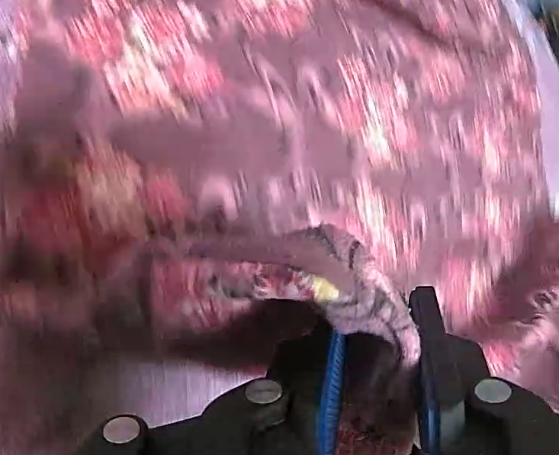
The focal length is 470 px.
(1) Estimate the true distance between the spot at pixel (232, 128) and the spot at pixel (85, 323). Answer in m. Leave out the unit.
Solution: 0.087
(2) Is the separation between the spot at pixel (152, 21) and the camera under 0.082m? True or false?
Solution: false
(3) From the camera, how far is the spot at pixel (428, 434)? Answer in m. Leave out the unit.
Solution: 0.070
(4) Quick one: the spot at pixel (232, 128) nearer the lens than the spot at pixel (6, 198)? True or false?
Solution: false
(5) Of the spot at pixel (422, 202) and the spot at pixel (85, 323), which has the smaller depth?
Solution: spot at pixel (85, 323)
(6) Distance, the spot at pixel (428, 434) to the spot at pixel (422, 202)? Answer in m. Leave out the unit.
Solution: 0.182
